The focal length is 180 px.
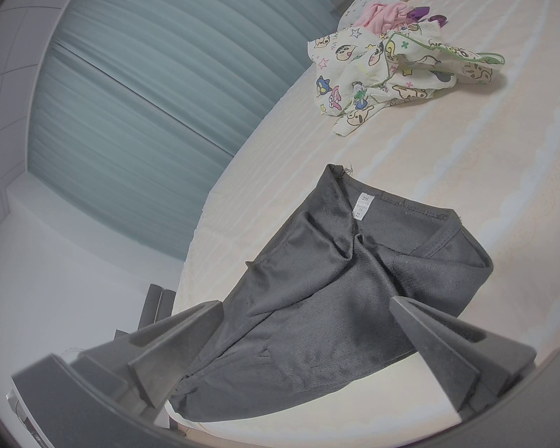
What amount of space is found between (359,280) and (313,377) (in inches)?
3.59

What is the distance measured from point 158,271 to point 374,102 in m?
2.639

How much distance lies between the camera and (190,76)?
112.5cm

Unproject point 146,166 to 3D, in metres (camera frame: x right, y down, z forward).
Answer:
(-1.315, -0.534, 1.539)

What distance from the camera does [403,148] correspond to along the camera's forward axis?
0.572 feet

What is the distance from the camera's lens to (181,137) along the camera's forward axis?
1.439m

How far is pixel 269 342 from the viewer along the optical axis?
19.4cm

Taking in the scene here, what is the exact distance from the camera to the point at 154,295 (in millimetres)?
1824

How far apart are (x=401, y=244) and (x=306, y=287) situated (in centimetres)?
10.5

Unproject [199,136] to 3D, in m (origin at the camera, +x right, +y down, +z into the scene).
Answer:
(-0.729, -0.754, 1.454)

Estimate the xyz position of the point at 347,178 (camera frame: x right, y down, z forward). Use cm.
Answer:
(8.7, -5.9, 22.3)

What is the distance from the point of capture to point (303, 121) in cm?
48.1

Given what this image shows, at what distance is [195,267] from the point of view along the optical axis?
27.91 inches

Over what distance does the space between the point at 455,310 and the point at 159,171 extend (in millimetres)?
2080

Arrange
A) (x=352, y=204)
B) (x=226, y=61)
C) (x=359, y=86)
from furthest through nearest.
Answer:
(x=226, y=61) → (x=359, y=86) → (x=352, y=204)

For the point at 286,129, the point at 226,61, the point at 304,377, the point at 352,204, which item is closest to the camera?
the point at 304,377

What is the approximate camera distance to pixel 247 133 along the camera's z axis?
148.6cm

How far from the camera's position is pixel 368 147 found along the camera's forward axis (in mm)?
224

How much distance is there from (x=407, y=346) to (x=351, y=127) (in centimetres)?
29.9

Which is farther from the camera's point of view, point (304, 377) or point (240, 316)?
point (240, 316)

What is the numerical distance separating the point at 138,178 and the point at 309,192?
2028mm

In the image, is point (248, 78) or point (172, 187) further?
point (172, 187)

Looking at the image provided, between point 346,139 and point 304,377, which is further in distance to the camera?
point 346,139
